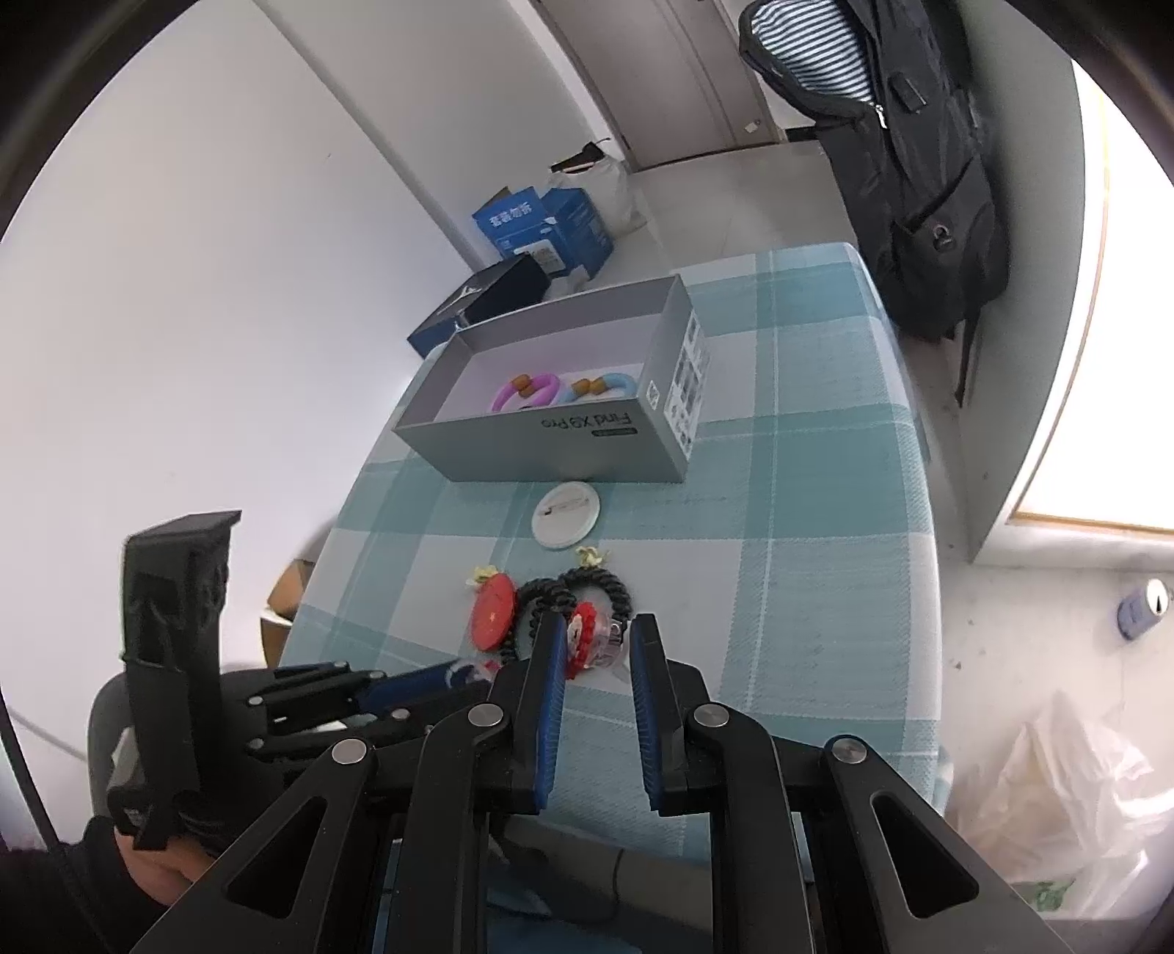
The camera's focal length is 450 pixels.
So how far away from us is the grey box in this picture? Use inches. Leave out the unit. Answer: 9.5
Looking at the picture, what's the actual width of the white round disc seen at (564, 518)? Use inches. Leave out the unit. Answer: 1.7
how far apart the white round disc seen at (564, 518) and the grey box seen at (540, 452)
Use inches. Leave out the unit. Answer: 1.5
